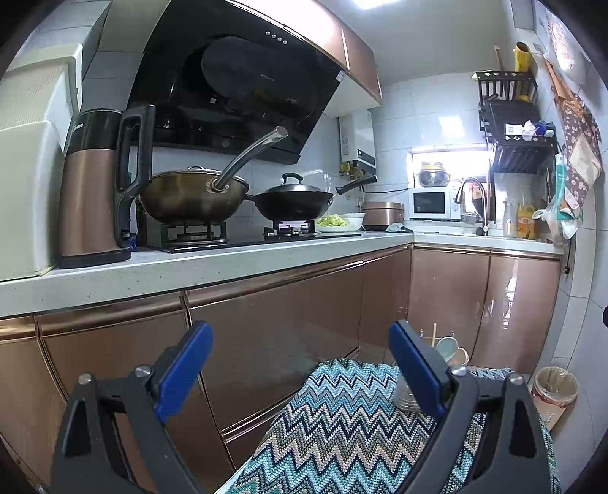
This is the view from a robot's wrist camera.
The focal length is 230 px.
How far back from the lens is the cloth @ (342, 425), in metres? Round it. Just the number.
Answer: 0.37
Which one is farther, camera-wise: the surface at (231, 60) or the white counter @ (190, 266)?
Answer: surface at (231, 60)
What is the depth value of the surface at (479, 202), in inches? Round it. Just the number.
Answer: 49
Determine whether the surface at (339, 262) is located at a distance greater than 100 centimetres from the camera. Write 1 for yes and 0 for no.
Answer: 0
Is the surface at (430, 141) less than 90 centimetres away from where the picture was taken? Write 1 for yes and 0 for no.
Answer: 0
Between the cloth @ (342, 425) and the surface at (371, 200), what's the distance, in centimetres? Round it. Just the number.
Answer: 178
